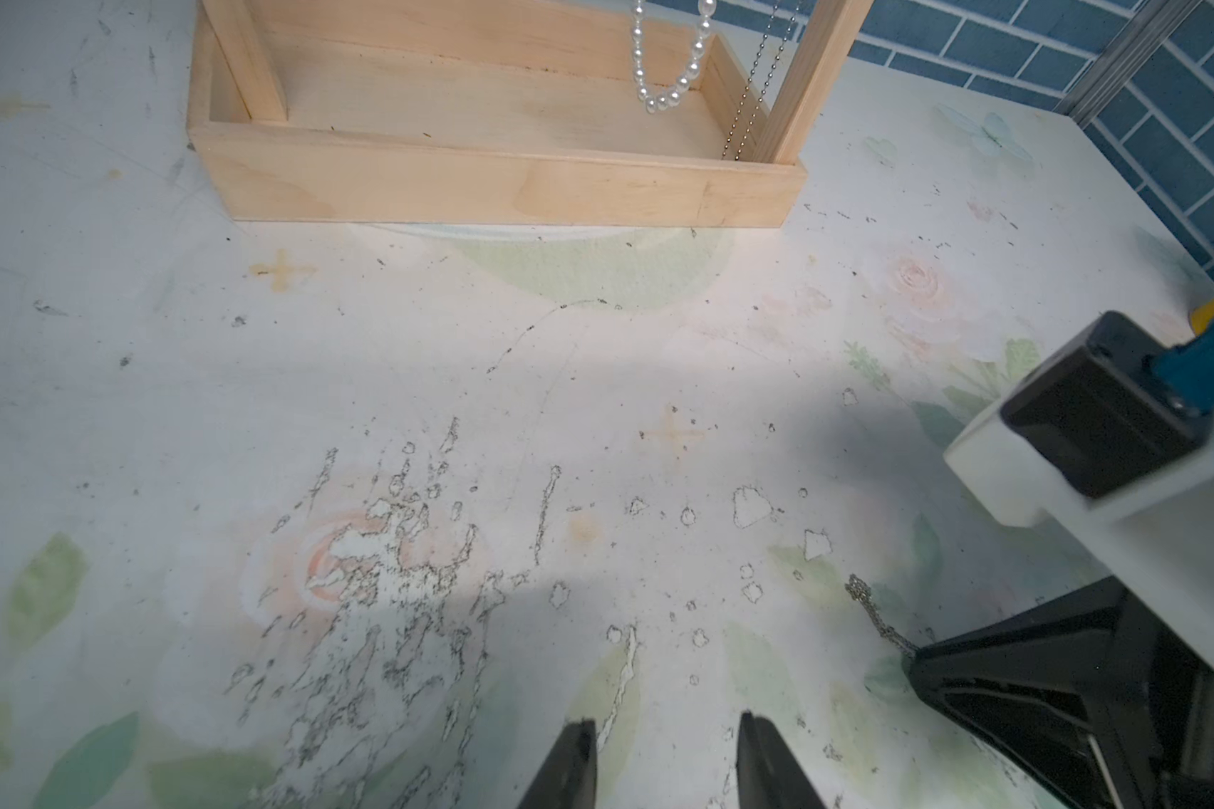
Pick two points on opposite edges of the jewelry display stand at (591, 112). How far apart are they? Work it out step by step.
Physical size: about 28.8 cm
Edge pixels: (187, 112), (818, 112)
Size in pixels = 818 - 187 = 631 px
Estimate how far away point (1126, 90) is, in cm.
58.4
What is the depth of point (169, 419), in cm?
16.8
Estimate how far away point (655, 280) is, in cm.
26.7
